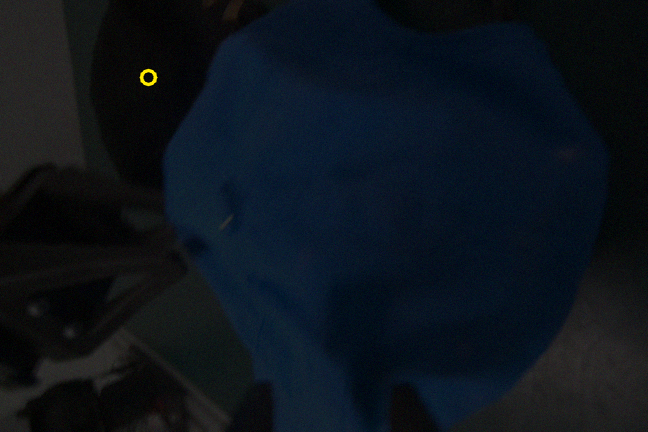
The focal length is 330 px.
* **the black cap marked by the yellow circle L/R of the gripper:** left
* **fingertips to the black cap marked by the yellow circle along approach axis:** 21.1cm
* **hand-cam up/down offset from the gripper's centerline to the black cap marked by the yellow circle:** 6.0cm up
